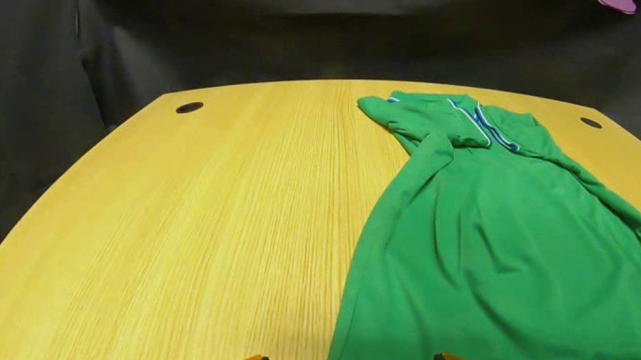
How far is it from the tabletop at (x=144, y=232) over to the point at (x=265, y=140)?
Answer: 207 mm
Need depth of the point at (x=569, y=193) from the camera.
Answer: Estimated at 267 mm.
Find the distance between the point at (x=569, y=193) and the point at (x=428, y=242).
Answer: The distance is about 212 mm.
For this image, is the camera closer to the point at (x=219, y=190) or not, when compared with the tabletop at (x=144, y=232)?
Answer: No
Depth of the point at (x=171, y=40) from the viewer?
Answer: That's 587 mm.
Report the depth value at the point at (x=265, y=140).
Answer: It's about 399 mm away.
